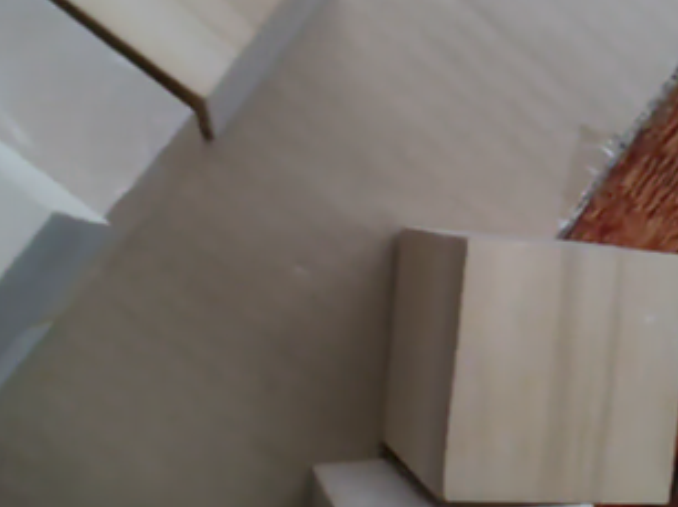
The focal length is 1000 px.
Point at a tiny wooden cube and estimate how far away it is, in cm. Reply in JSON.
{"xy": [539, 322], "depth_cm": 22.6}
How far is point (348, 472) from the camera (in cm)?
26.8
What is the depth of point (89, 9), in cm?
20.5
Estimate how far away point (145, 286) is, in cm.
26.6
